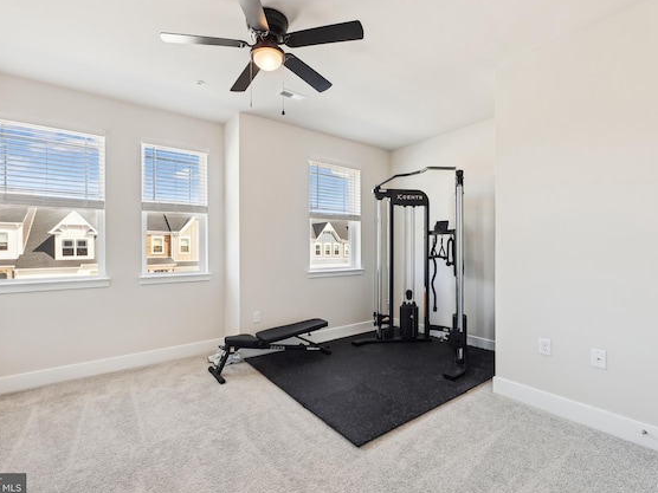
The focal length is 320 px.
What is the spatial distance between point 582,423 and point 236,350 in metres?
2.82

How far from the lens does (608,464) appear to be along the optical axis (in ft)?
5.88

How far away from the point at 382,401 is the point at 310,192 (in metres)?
2.60

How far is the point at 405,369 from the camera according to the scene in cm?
314

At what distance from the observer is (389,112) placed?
351 cm

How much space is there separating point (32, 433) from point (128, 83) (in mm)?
2800

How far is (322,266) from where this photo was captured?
14.1 feet

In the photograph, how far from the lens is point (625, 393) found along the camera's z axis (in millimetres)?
2035

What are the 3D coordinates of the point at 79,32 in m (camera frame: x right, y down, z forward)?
(-1.69, -1.45, 2.13)

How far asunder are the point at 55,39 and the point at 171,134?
1.29 meters

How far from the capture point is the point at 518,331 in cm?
254

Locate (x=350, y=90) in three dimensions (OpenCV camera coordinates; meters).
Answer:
(0.20, -1.47, 3.00)

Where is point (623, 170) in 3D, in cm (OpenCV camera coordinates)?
(184, -48, 204)

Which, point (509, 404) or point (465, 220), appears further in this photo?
point (465, 220)

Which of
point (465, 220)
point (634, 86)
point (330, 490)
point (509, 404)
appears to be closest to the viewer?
point (330, 490)

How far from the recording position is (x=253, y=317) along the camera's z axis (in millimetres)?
3573

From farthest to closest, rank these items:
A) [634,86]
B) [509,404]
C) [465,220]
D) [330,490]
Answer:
[465,220] → [509,404] → [634,86] → [330,490]

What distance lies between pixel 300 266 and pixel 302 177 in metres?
1.11

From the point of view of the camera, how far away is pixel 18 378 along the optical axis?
2655 mm

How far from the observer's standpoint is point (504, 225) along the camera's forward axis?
2.61 m

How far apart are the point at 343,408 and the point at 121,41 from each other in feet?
10.2

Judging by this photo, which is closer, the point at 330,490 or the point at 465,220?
the point at 330,490

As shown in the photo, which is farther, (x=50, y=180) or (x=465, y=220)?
(x=465, y=220)
